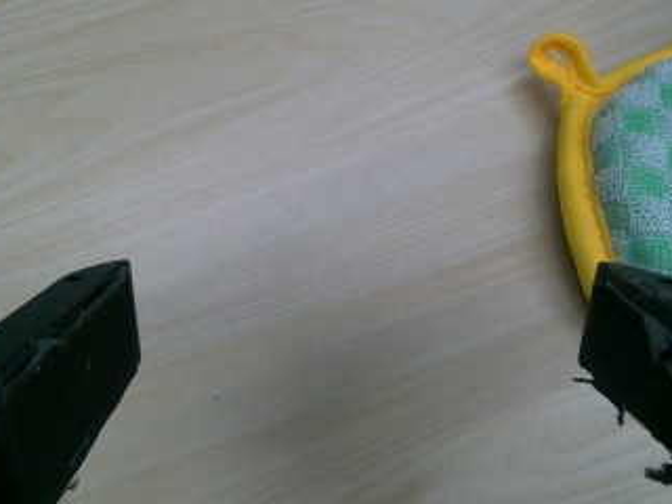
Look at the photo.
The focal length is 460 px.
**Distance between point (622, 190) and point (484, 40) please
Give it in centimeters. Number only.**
9.0

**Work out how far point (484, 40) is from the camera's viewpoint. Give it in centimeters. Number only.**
19.3

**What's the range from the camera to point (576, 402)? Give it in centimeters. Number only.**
15.1

